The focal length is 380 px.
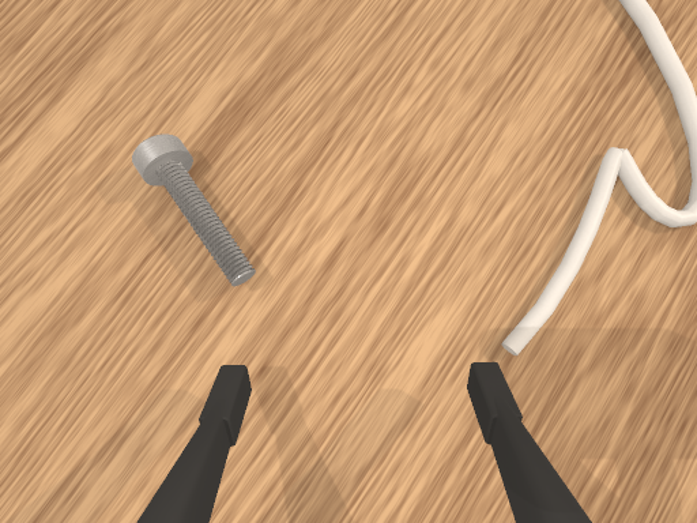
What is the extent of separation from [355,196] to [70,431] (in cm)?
13.3

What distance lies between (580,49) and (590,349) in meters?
0.124

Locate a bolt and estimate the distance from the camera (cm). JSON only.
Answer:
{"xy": [169, 169], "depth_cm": 13.7}

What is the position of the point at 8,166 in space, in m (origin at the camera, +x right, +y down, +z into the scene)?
(-0.134, -0.037, 0.151)

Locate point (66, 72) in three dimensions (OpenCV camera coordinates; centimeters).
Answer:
(-11.7, -7.8, 15.8)

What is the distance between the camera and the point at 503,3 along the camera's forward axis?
16.5 cm

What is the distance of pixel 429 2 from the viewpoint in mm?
165

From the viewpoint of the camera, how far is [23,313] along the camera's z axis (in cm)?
14.1

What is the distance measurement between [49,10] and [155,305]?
5.41 inches

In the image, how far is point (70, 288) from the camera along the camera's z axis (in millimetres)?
143

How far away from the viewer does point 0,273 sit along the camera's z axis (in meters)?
0.144

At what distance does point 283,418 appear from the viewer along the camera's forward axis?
0.136m

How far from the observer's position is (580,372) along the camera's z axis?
0.139 metres

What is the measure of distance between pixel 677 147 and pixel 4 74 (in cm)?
27.6

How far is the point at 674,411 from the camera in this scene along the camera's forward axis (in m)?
0.137

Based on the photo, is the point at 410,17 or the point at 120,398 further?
the point at 410,17

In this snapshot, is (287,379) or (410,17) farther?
(410,17)
